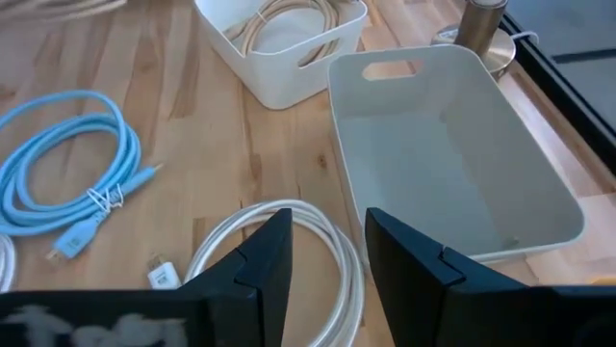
the plug @ [75, 239] along-axis offset from the fingertips (mm): 128
side offset from the gripper to the plug @ [75, 239] (mm; positive means left): 205
the plug @ [75, 239] vertical displacement from TCP boresight, wrist camera (mm; count down as positive): 88
